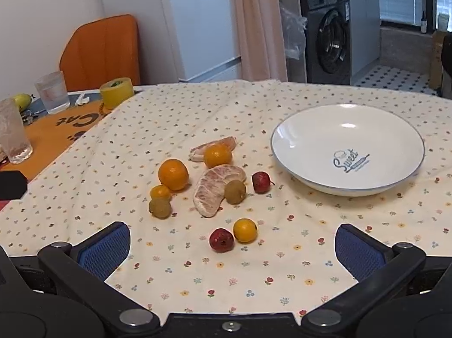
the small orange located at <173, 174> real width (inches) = 1.7
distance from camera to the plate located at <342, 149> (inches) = 17.1
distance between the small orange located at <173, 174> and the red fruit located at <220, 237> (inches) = 4.9
